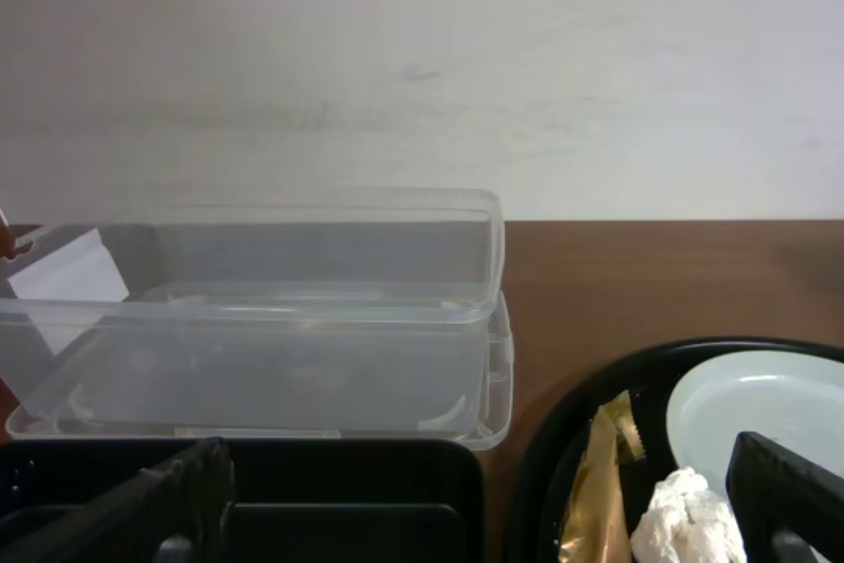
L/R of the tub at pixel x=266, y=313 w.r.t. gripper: left
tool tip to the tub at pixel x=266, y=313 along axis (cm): 15.7
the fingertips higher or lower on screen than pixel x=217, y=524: higher
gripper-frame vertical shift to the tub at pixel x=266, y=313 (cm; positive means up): -5.7
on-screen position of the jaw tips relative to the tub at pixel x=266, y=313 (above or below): below
